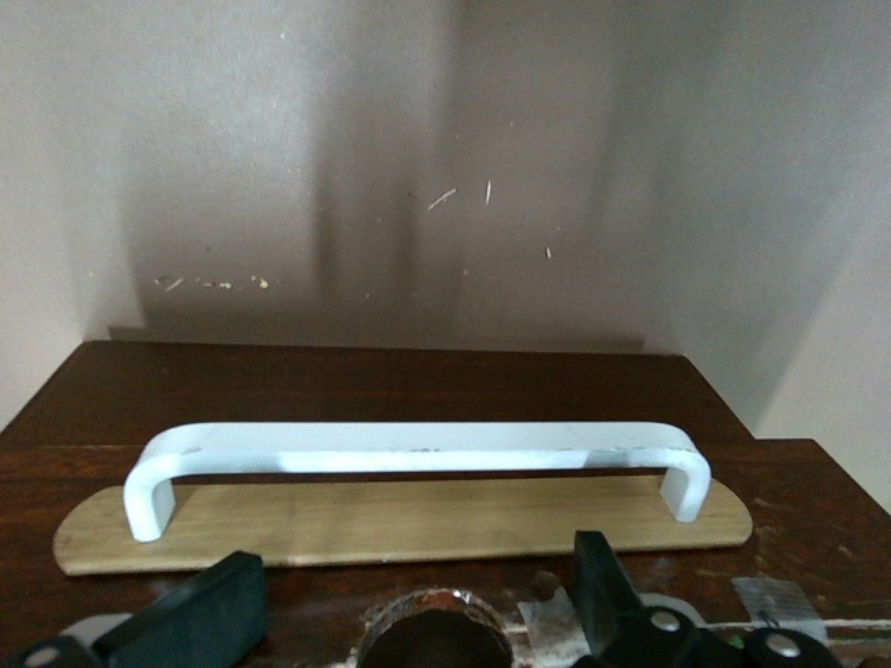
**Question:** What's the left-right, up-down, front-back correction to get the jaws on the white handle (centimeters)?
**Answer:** 5.8 cm left; 3.3 cm up; 0.8 cm back

